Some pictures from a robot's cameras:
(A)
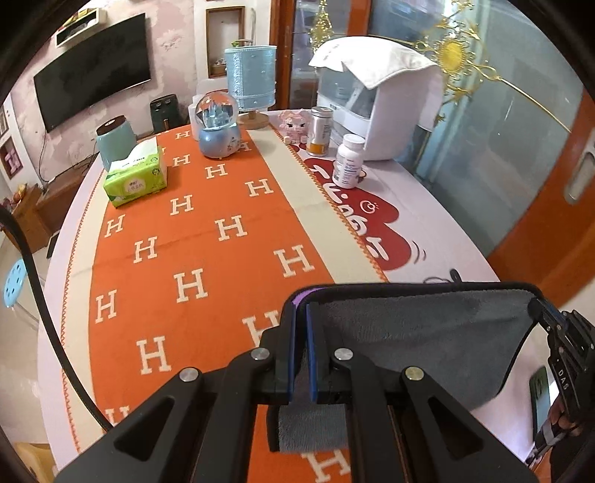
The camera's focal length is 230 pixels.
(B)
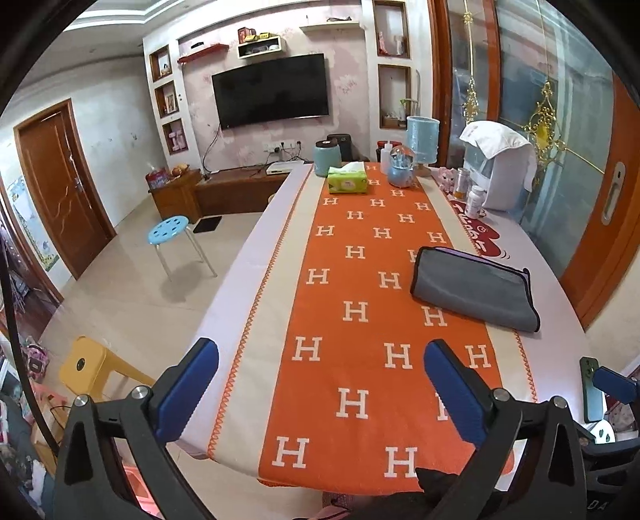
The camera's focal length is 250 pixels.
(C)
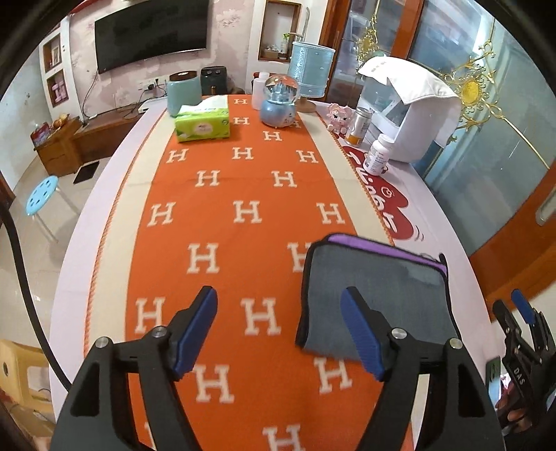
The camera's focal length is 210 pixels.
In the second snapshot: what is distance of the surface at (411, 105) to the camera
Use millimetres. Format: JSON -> {"estimate_mm": 1731}
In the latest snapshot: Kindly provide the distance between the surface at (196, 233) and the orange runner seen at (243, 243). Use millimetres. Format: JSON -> {"estimate_mm": 77}
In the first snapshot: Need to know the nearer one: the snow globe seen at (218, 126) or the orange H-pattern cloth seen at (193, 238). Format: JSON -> {"estimate": "orange H-pattern cloth"}
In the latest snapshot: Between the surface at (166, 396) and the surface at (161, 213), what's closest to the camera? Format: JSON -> {"estimate": "surface at (166, 396)"}
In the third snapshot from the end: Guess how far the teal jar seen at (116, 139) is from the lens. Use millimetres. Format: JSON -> {"estimate_mm": 384}
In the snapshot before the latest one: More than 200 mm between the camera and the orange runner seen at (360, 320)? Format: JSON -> {"estimate": true}
